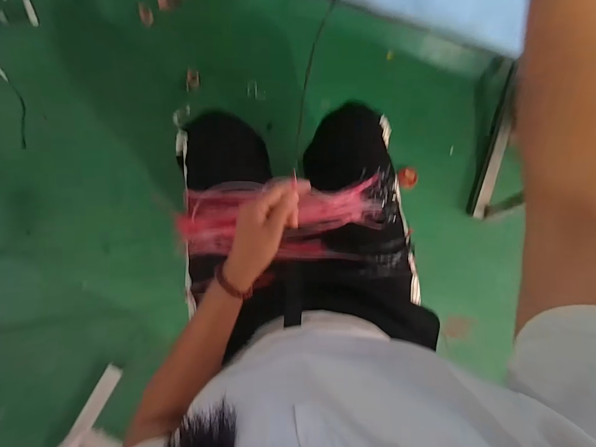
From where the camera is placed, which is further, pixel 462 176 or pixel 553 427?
pixel 462 176

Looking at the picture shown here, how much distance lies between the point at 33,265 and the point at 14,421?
2.519 feet

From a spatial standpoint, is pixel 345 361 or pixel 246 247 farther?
pixel 246 247

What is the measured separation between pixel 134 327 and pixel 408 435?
108.5 cm

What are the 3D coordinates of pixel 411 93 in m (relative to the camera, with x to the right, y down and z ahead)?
(0.385, -0.442, 1.046)

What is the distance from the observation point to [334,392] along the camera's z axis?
25.2 centimetres

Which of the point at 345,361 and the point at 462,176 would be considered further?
the point at 462,176

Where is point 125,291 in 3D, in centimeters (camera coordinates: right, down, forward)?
(-60.3, 23.9, 107.3)

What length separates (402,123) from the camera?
3.577 feet

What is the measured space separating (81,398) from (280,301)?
101.9cm

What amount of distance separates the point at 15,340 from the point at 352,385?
5.759 feet

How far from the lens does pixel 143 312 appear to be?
106.6 centimetres

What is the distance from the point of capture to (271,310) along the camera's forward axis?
0.43 metres

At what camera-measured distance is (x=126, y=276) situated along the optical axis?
1.08m

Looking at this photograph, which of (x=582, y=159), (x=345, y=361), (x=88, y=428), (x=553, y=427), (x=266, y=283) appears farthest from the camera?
(x=88, y=428)

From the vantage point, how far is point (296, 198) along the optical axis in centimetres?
36.7

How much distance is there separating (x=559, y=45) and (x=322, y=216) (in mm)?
328

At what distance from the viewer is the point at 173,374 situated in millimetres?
347

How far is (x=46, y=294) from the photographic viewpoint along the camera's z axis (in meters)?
1.43

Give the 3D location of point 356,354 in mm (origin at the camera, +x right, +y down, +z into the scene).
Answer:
(55, 122, 286)

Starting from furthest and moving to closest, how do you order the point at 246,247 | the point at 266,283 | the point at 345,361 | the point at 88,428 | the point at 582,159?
the point at 88,428 > the point at 266,283 > the point at 246,247 > the point at 345,361 > the point at 582,159

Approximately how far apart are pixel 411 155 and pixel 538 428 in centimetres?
103.0

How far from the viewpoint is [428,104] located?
1.03 meters
